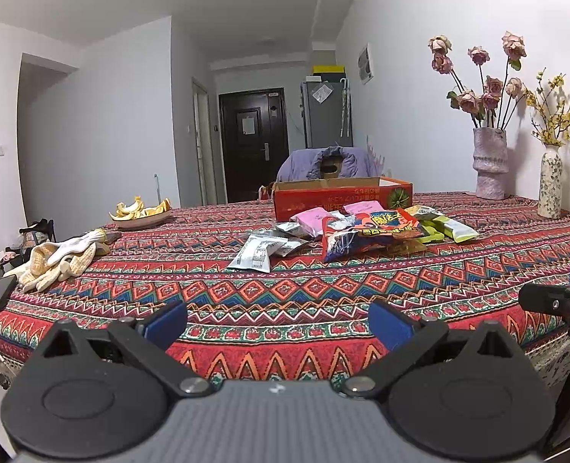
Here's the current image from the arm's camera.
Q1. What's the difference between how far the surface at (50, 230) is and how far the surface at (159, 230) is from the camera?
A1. approximately 1.12 metres

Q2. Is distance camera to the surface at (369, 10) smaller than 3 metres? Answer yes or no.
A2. yes

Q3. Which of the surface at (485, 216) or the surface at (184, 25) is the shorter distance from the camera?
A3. the surface at (485, 216)

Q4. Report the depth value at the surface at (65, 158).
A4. approximately 2.74 metres

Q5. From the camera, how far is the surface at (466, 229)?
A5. approximately 0.41 metres

